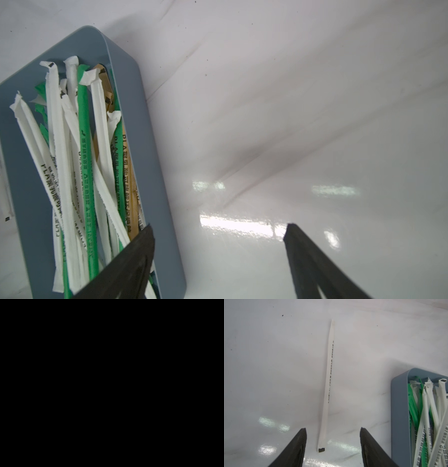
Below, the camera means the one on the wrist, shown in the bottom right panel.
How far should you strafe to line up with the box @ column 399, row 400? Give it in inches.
right by 4.8 in
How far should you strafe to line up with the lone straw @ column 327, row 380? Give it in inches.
left by 0.4 in
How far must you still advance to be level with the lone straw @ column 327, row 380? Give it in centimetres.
8.7 cm
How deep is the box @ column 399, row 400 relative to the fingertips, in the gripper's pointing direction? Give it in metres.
0.078 m
